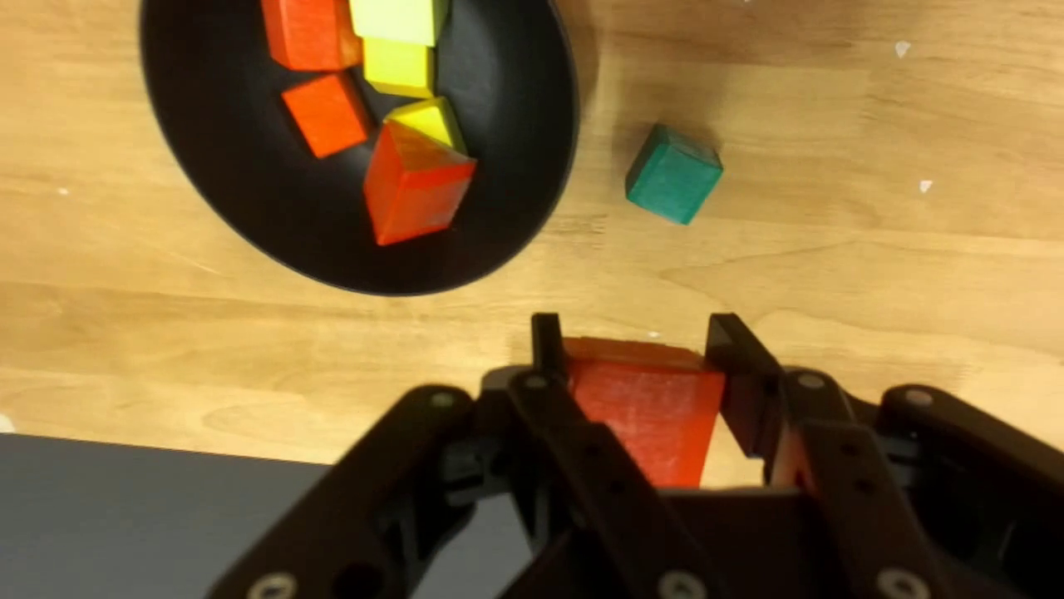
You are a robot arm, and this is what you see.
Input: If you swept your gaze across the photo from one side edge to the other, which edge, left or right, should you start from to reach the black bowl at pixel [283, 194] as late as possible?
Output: Right.
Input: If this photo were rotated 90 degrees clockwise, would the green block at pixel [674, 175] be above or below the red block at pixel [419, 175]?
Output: Below.
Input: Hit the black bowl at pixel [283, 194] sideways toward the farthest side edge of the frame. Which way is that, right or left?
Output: Right.
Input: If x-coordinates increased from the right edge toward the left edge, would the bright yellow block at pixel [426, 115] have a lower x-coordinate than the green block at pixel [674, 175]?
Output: No.
